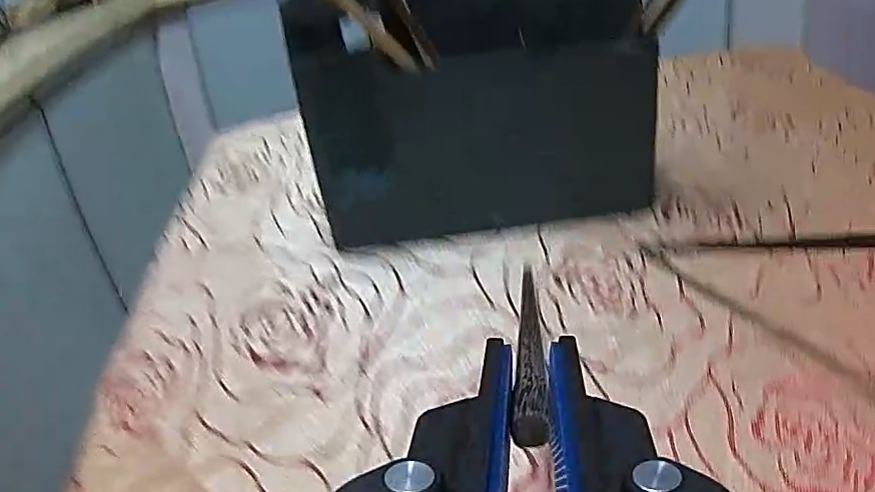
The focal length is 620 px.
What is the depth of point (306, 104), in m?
0.329
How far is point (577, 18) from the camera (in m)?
0.366
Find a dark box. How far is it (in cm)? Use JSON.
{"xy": [531, 124], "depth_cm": 35.3}
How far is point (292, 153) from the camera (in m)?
0.520
